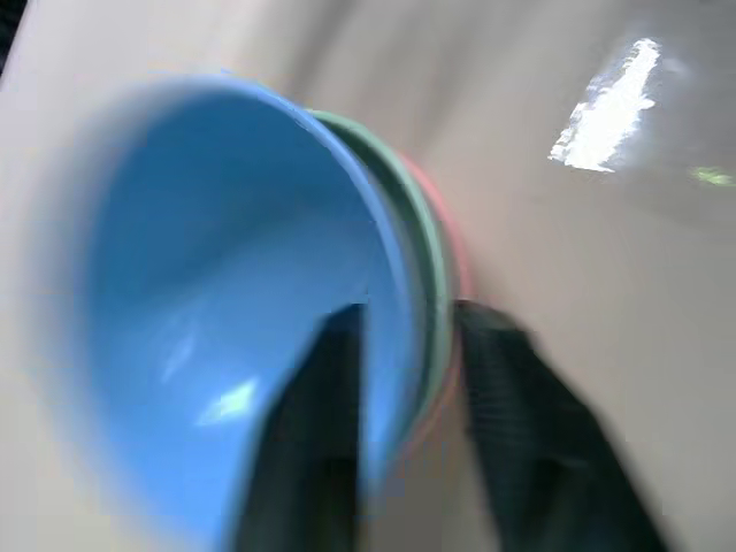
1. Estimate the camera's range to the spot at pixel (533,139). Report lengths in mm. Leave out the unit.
192
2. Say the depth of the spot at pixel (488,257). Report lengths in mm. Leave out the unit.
196
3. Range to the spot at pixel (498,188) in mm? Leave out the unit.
197
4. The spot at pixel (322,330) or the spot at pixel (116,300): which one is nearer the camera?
spot at pixel (322,330)
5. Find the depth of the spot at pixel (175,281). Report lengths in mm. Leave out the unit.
179
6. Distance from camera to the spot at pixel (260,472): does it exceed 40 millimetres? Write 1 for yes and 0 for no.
1
